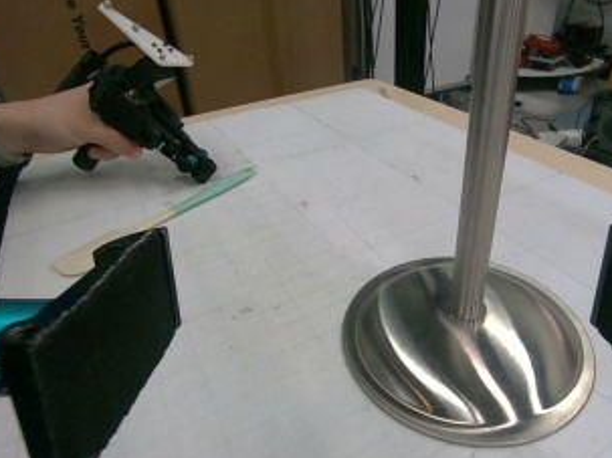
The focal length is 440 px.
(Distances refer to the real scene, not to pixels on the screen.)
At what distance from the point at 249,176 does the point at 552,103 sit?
2.822 metres

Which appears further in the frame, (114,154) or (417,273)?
(114,154)

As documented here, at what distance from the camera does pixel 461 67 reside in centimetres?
273.3

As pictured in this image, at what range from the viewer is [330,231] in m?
0.377

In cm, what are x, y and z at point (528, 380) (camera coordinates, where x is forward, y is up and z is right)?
(22.5, -8.1, 11.8)

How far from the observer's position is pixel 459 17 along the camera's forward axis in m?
2.565

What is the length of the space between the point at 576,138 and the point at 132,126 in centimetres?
199.7

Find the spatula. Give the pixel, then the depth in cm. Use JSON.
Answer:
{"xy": [170, 212], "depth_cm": 43.1}

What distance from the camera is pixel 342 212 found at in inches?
15.80

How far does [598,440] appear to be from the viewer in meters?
0.198

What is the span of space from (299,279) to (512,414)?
0.165 m

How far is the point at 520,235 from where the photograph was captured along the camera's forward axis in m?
0.342

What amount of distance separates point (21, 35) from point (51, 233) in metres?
1.589

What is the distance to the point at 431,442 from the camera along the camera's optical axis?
20.8 cm

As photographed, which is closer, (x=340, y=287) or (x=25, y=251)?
(x=340, y=287)

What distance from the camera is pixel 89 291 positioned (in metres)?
0.062

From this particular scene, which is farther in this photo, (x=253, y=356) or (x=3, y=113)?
(x=3, y=113)

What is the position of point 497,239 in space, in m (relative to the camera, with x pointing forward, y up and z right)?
(0.343, -0.008, 0.155)
